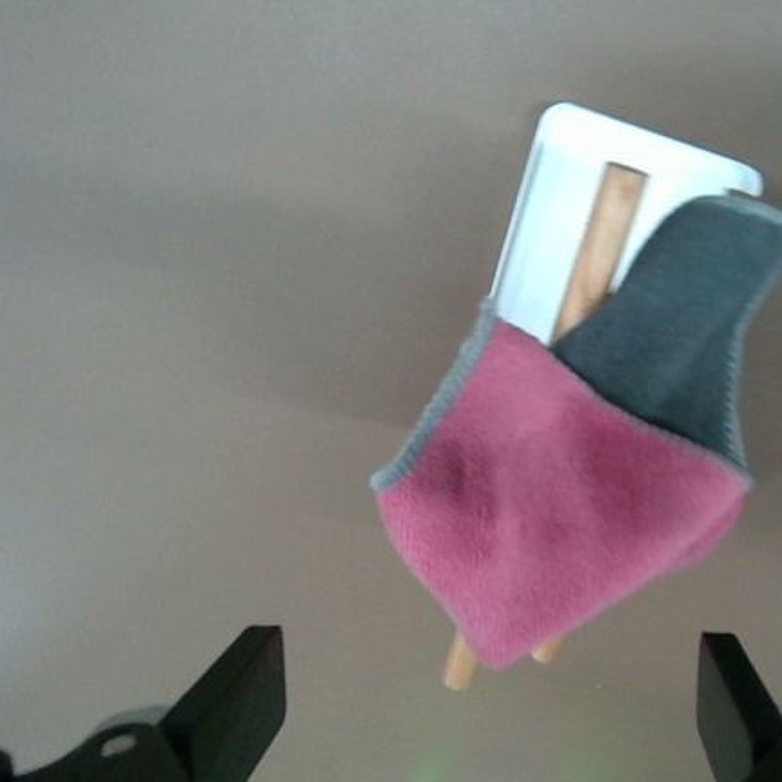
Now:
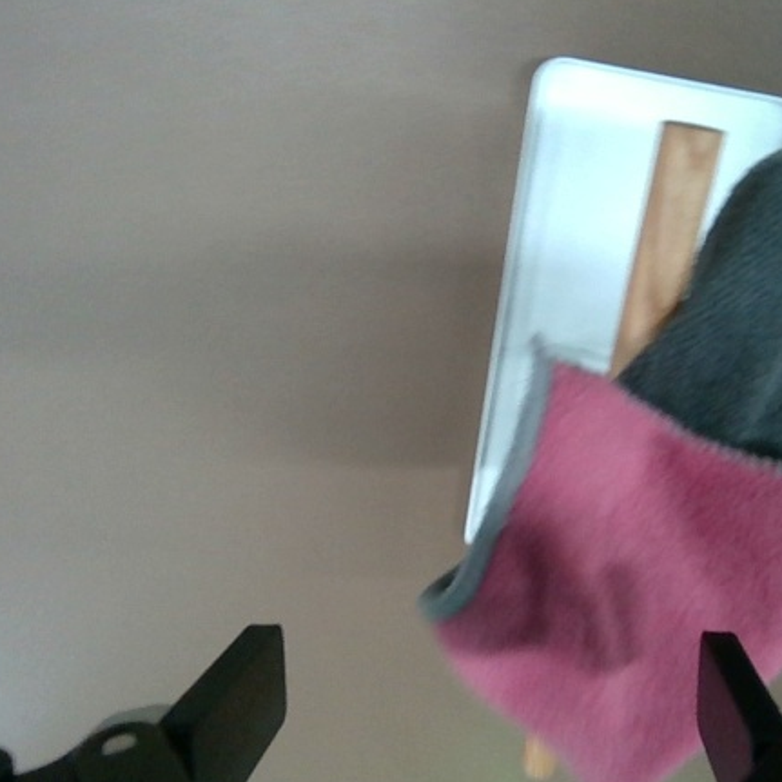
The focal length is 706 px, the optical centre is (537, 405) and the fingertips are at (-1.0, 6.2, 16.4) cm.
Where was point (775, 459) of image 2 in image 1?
[663, 429]
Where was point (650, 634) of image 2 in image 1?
[539, 536]
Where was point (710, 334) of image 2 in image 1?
[622, 323]
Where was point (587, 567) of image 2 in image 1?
[496, 472]
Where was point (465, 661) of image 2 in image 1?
[395, 528]
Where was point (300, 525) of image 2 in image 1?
[293, 464]
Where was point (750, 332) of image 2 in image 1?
[654, 328]
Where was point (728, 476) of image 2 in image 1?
[623, 434]
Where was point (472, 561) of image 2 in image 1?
[409, 447]
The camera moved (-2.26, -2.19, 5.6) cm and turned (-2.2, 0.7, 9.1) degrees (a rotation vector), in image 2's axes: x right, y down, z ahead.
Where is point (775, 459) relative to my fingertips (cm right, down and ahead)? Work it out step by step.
In image 1: (663, 429)
Lens distortion: small
Without the rotation = (663, 429) rotated by (2.2, -0.7, -9.1) degrees = (654, 382)
Shift in x = 654 - 775 = -121 px
Pixels from centre = 654 - 537 = 117 px
Depth = (focal length * move right - pixels from centre * move ahead) / shift = (706 * (-2.26) - 117 * 5.6) / (-121) = (-1595.56 - 655.2) / (-121) = -2250.76 / (-121) = 18.6 cm
Right of the camera = (x - centre x) * depth / focal length = (775 - 537) * 18.6 / 706 = 6.3 cm
Down from the camera = (y - centre y) * depth / focal length = (459 - 405) * 18.6 / 706 = 1.4 cm
Offset = (right, down, depth) - fingertips = (6.3, 1.4, 18.6) - (-1.0, 6.2, 16.4) = (7.3, -4.8, 2.2) cm
Is that point where the fingertips would close? no
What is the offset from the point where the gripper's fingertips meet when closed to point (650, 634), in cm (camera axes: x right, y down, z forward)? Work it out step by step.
In image 1: (539, 536)
Lens distortion: small
Without the rotation = (539, 536) rotated by (2.2, -0.7, -9.1) degrees = (549, 507)
Shift in y = 507 - 634 = -127 px
Pixels from centre = 507 - 405 = 102 px
Depth = (focal length * move down - pixels from centre * move ahead) / shift = (706 * (-2.19) - 102 * 5.6) / (-127) = (-1546.14 - 571.2) / (-127) = -2117.34 / (-127) = 16.7 cm
Right of the camera = (x - centre x) * depth / focal length = (650 - 537) * 16.7 / 706 = 2.7 cm
Down from the camera = (y - centre y) * depth / focal length = (634 - 405) * 16.7 / 706 = 5.4 cm
Offset = (right, down, depth) - fingertips = (2.7, 5.4, 16.7) - (-1.0, 6.2, 16.4) = (3.7, -0.8, 0.3) cm
Is that point where the fingertips would close? maybe
